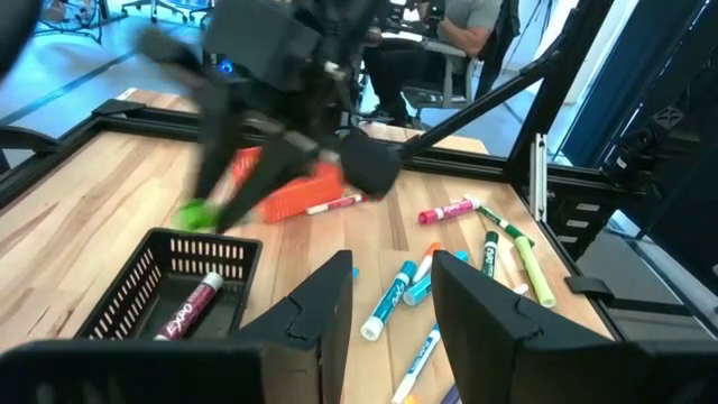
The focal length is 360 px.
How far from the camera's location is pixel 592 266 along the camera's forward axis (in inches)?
74.63

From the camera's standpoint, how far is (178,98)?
71.9 centimetres

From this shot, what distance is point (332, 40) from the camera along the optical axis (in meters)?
0.219

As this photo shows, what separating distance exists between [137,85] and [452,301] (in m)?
3.272

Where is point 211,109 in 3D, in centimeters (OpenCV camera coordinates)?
(-8.9, -5.7, 21.6)

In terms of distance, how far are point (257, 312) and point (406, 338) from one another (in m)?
0.154

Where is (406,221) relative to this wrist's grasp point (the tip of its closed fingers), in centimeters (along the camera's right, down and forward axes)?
(5.6, 0.4, 42.2)

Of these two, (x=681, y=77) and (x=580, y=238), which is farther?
(x=681, y=77)

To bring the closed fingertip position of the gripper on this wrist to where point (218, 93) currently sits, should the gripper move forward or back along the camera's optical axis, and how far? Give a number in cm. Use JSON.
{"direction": "forward", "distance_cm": 10.7}

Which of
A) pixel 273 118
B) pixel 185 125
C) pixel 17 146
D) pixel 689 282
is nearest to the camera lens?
pixel 273 118

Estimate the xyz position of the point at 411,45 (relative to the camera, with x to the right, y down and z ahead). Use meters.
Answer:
(0.275, -0.885, 2.001)

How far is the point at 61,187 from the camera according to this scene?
46.3 cm

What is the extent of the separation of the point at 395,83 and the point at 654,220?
68.34 inches

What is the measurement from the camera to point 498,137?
2734 millimetres

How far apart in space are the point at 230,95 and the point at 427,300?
308 mm

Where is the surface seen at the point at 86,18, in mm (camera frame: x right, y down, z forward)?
(-2657, -1812, 3482)

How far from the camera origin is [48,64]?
2.769 m

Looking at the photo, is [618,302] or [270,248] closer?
[270,248]

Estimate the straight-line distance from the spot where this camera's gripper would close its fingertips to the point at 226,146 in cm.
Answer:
16.6

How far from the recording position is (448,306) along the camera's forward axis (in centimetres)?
9.1

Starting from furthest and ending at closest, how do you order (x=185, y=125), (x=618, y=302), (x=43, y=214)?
(x=618, y=302) > (x=185, y=125) > (x=43, y=214)

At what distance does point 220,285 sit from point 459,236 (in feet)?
1.074

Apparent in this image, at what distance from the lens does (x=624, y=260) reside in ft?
6.498

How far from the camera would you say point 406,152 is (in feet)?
2.112

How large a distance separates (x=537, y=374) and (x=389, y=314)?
335 millimetres

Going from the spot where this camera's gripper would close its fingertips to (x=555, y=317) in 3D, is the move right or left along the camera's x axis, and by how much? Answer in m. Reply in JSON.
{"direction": "right", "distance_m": 0.026}
